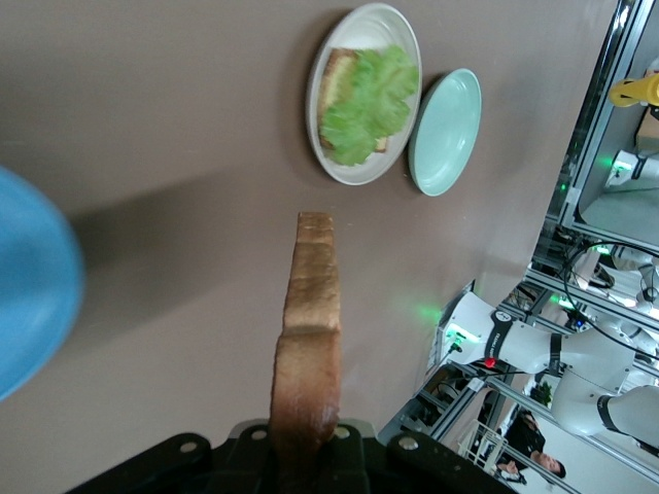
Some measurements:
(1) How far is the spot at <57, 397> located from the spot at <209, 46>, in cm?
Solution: I get 32.2 cm.
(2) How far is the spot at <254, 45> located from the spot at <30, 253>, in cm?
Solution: I get 24.7 cm.
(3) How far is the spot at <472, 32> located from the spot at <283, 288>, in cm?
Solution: I get 50.6 cm.
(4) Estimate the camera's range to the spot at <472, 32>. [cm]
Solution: Roughly 63.5 cm from the viewpoint.
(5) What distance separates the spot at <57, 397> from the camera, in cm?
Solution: Approximately 33.6 cm.
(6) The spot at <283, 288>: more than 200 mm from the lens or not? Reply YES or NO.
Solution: YES
